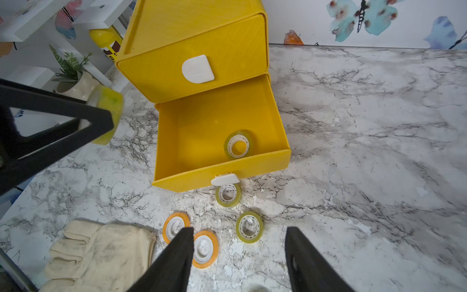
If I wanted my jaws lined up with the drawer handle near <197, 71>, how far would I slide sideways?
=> left by 50 mm
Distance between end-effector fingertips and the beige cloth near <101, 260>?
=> 377 mm
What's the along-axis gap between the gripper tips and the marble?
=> 154 mm
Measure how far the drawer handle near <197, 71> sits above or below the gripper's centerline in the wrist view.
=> up by 73 mm
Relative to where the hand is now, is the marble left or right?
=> right
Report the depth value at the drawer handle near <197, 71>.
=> 209 mm
